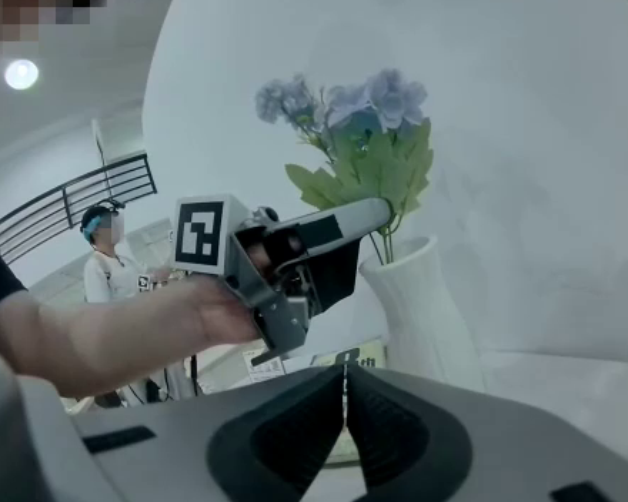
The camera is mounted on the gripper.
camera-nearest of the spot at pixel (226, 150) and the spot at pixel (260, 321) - The spot at pixel (260, 321).
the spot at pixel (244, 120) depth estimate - 53.5 centimeters.
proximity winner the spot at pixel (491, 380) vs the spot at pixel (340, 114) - The spot at pixel (340, 114).
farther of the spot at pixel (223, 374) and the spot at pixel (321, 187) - The spot at pixel (223, 374).
